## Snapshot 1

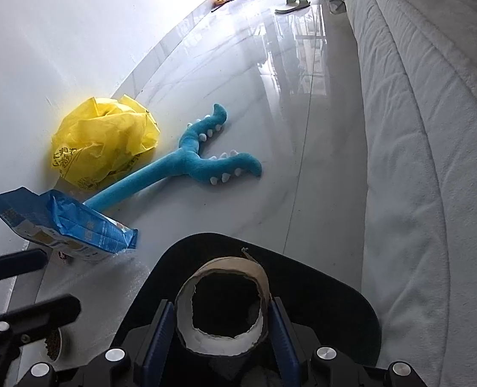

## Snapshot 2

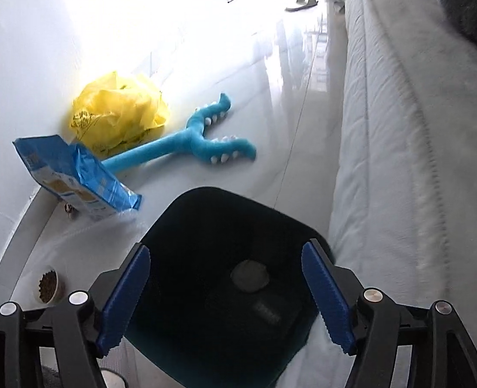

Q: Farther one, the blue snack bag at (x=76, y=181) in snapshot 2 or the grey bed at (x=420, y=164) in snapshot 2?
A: blue snack bag
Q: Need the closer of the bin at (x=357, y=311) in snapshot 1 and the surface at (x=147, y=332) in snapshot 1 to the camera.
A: surface at (x=147, y=332) in snapshot 1
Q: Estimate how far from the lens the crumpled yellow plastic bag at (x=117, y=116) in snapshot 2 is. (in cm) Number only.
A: 72.9
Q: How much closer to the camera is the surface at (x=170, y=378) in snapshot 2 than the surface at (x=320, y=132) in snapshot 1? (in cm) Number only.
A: 19.8
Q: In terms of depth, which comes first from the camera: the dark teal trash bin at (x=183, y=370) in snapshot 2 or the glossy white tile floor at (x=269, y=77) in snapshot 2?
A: dark teal trash bin
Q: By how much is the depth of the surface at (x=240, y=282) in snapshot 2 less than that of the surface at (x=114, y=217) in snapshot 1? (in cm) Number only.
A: 15.6
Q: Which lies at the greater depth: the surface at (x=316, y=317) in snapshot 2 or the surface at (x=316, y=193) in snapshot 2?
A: surface at (x=316, y=193) in snapshot 2
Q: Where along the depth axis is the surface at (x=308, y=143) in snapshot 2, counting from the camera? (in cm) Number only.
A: 70.5
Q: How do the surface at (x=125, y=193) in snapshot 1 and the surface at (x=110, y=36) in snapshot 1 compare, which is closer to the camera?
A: surface at (x=125, y=193) in snapshot 1
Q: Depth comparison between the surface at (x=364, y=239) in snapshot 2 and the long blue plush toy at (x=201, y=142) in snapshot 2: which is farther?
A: long blue plush toy at (x=201, y=142) in snapshot 2
